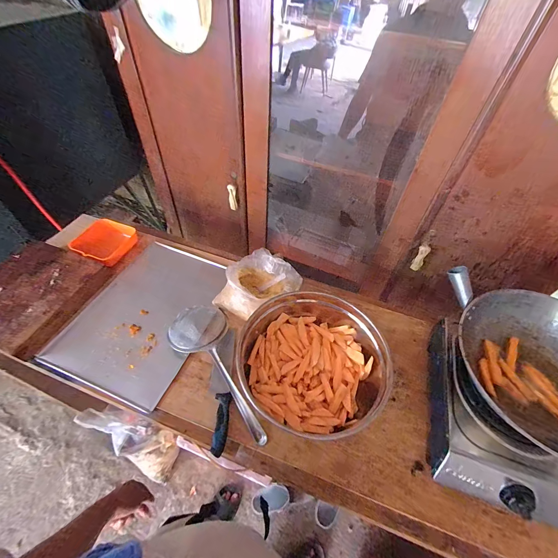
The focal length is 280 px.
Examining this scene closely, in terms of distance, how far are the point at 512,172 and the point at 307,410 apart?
2.424 feet

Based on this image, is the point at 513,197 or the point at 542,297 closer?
the point at 542,297

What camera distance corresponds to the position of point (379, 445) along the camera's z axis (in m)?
0.616

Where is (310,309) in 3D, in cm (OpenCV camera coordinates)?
(8.4, 8.3, 76.4)

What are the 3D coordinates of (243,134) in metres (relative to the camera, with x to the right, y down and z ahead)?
(-0.111, -0.458, 0.899)

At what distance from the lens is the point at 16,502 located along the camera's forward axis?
4.602 feet

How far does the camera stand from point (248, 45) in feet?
2.453

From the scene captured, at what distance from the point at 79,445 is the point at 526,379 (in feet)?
6.353

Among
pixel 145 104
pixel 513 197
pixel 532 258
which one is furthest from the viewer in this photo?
pixel 145 104

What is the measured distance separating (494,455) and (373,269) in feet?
2.117

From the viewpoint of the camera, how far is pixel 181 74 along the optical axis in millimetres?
893

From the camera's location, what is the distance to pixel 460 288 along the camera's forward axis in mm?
605

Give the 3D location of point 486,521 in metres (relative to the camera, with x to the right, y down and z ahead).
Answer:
(0.412, 0.484, 0.566)

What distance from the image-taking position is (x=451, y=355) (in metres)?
0.657

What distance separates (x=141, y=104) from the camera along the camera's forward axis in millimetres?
973

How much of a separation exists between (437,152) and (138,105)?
951mm

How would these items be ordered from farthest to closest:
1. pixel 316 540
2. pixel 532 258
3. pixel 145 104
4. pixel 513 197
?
pixel 316 540 > pixel 145 104 > pixel 532 258 > pixel 513 197

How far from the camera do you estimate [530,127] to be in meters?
0.621

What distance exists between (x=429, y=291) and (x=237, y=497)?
1266 millimetres

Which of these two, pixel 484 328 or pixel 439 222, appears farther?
pixel 439 222

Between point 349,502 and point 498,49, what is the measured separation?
0.940 meters

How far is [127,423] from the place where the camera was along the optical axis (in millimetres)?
1272
